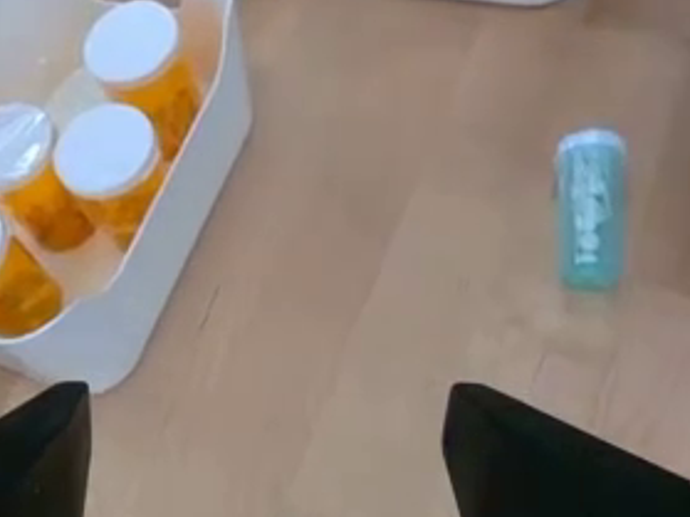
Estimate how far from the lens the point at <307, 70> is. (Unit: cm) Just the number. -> 43.5
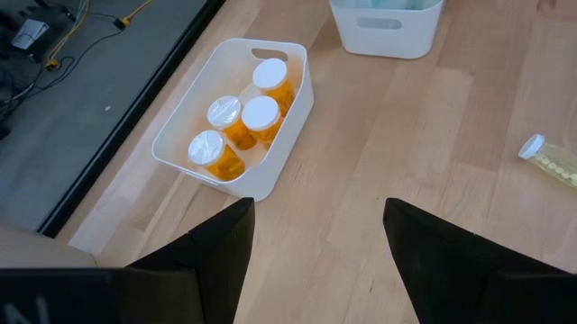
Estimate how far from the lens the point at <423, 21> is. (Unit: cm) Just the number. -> 34.2
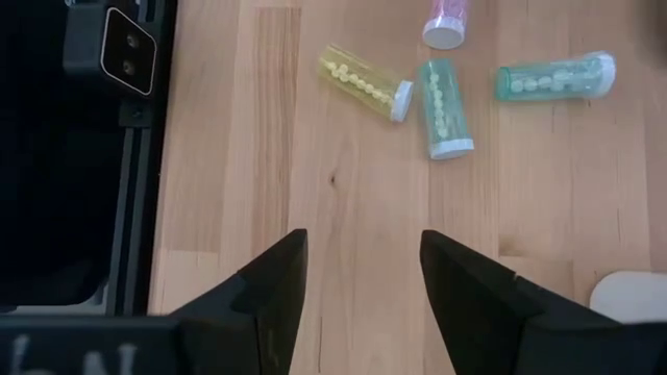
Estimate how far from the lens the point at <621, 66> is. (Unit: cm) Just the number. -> 22.8
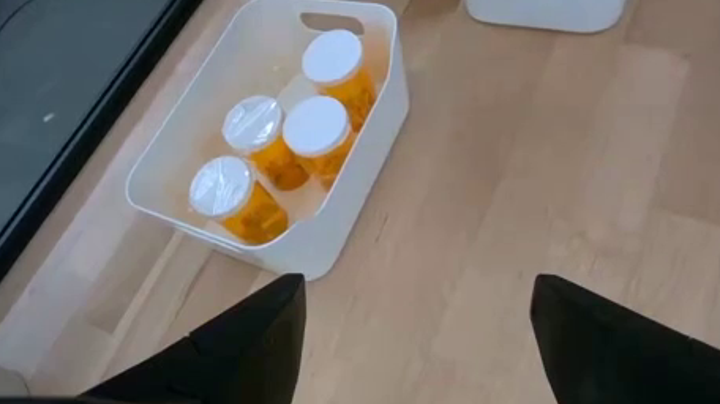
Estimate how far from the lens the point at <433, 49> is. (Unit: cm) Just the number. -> 44.6
